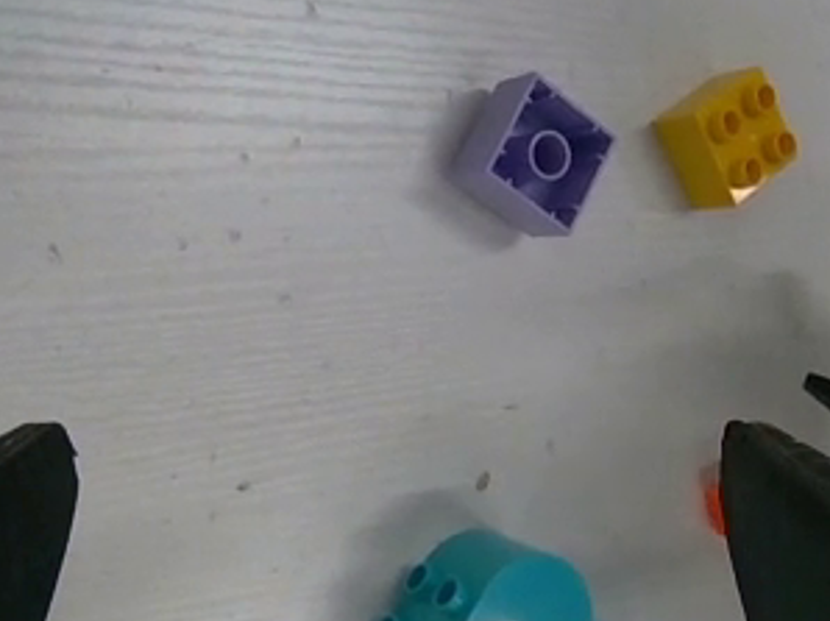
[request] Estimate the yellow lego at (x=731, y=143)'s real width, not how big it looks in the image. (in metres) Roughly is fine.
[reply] 0.04 metres
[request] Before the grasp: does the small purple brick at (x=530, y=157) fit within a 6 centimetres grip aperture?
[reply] yes
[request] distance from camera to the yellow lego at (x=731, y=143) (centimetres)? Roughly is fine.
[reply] 32 centimetres
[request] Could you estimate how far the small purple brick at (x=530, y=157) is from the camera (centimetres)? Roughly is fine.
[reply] 29 centimetres
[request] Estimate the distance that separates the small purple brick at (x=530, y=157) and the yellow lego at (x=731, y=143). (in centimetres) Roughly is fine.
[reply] 7 centimetres
